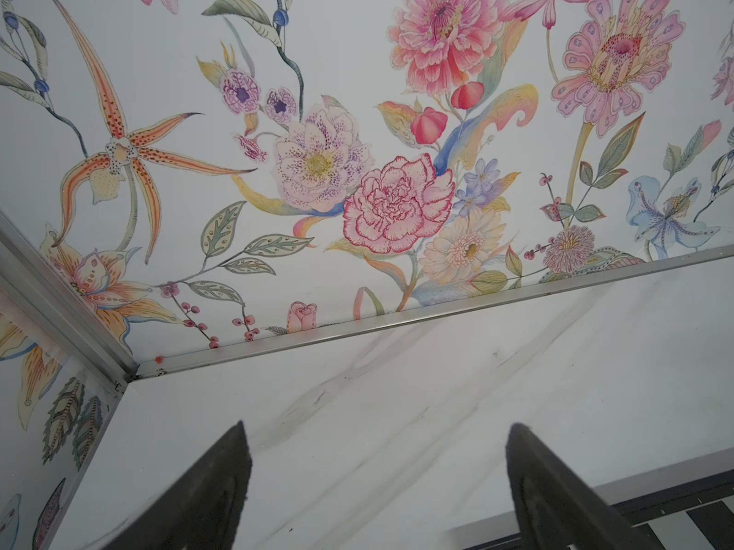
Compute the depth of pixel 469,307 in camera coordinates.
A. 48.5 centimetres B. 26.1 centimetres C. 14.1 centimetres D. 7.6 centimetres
A
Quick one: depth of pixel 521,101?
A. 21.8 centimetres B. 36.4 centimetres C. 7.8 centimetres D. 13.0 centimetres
B
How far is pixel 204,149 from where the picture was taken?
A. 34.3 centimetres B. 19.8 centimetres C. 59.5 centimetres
A
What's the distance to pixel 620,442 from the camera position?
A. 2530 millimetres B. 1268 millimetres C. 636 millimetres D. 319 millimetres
D
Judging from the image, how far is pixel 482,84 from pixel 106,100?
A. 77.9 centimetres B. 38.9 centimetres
B
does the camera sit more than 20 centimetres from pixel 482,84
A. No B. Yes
B
